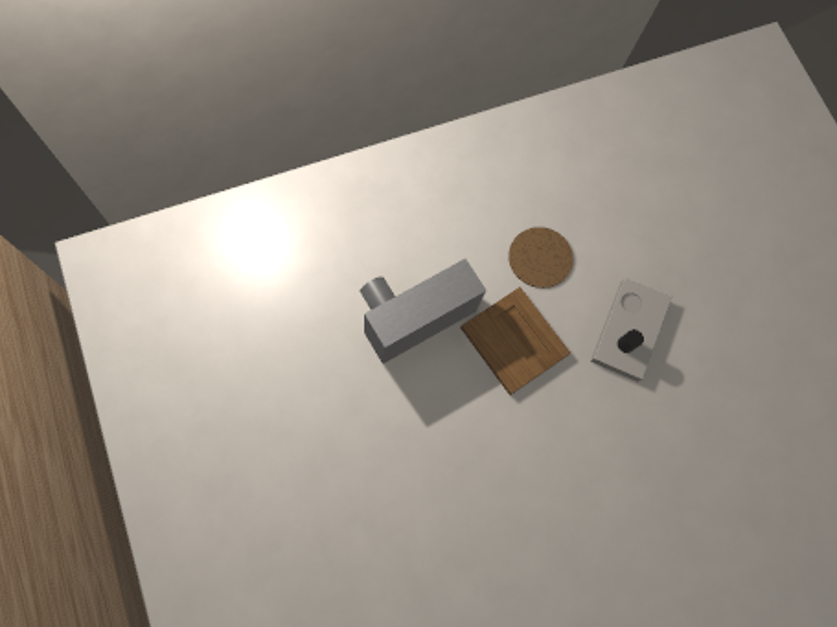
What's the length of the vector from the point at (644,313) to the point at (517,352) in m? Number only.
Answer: 0.187
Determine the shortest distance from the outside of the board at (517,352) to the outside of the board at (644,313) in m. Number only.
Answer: 0.031
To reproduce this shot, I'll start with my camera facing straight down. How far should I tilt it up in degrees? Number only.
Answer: 17
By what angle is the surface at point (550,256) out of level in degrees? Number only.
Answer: 0
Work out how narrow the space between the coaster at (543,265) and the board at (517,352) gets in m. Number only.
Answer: 0.013
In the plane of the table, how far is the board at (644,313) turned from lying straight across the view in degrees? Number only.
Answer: 67
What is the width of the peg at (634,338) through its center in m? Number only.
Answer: 0.024
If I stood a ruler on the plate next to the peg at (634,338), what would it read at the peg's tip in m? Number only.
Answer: 0.035
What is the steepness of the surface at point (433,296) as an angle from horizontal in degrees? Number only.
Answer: 0
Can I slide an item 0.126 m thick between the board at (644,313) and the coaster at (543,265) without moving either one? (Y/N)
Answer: N
